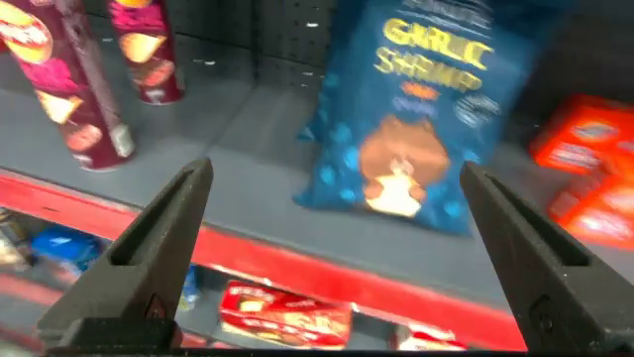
> Tell me which of the blue snack bag near (416, 109) and pixel (172, 300) is more distant from the lens.
The blue snack bag near (416, 109).
> Work out how far pixel (395, 281) is from the camera's viewpoint.
12.8 inches.
> Guess how far pixel (293, 68) is from the lens.
20.8 inches.
> Compare the depth of pixel (49, 192) and pixel (96, 247). Which is farther?
Pixel (96, 247).
> What distance separates pixel (600, 231) from the blue snack bag near (416, 109)?
10.5 inches.
